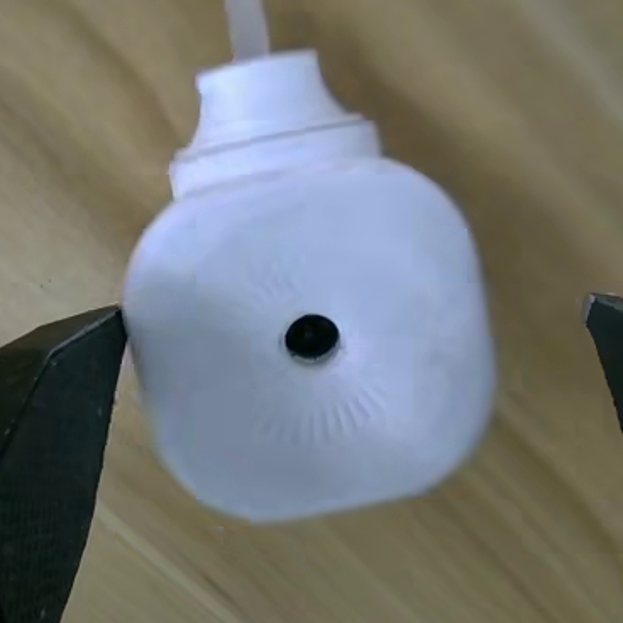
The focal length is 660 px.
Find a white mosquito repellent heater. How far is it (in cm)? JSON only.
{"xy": [307, 341], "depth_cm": 9.8}
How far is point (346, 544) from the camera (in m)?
0.151
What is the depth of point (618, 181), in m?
0.137
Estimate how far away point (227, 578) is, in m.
0.153
